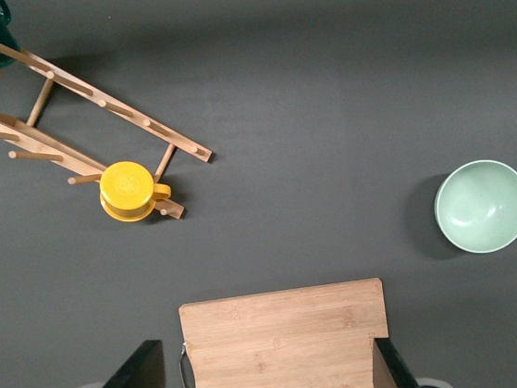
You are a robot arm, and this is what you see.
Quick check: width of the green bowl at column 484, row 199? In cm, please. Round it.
About 13 cm, judging by the image.
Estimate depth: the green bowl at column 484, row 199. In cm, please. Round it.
Depth: 56 cm.
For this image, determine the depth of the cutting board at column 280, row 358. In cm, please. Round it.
Approximately 59 cm.
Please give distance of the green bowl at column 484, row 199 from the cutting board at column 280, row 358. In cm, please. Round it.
The distance is about 41 cm.
